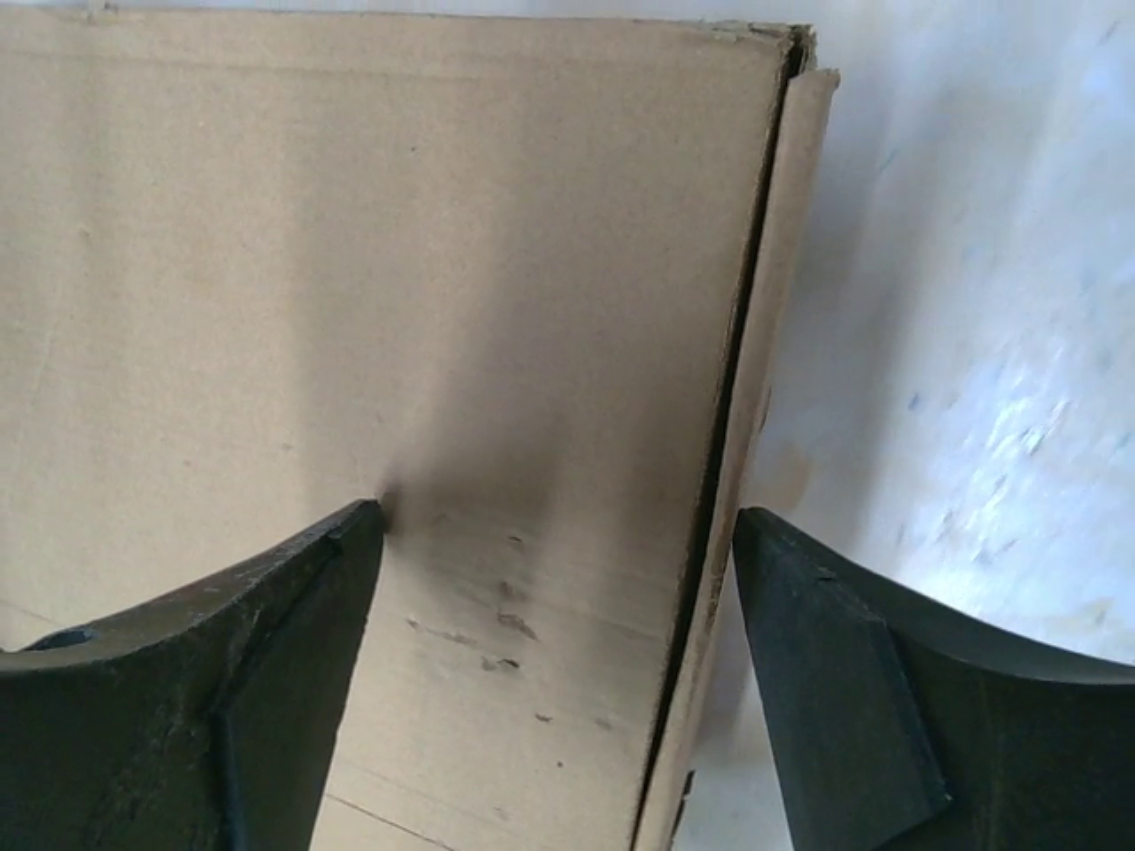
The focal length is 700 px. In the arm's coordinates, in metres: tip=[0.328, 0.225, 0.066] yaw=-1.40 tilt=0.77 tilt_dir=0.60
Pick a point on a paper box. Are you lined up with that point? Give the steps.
Paper box: at (451, 266)
Where the gripper would land, going straight down: (550, 525)
Error right in the picture: about -0.015 m
Error up in the picture: about 0.053 m
Picture right, in the arm's axes = (cos(yaw), sin(yaw)) = (cos(-1.40), sin(-1.40)) = (0.170, -0.985)
Picture up, in the arm's axes = (-sin(yaw), cos(yaw)) = (0.985, 0.170)
Move = error right * picture right + error up * picture up = -0.015 * (0.170, -0.985) + 0.053 * (0.985, 0.170) = (0.050, 0.024) m
Goal = tip + move = (0.328, 0.225) + (0.050, 0.024) = (0.378, 0.249) m
Length of the move = sqrt(0.050^2 + 0.024^2) = 0.055 m
Lined up (within 0.02 m)? 0.055 >= 0.02, so no
